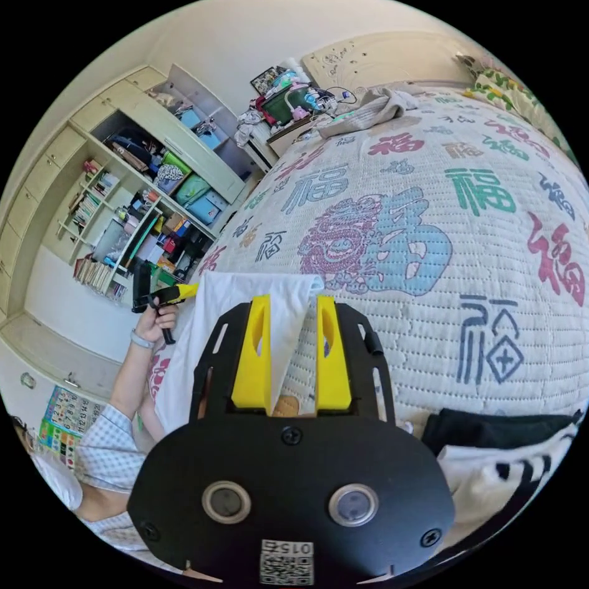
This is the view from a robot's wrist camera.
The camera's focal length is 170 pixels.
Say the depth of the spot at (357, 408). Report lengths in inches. 2.1 in.
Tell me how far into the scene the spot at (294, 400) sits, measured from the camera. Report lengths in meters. 0.170 m.
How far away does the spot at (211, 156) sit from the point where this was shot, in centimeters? 171.2 cm.
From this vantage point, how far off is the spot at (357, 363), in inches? 2.8 in.
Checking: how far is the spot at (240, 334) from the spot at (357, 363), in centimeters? 5.8 cm.
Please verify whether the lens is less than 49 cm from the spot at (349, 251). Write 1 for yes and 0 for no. 1
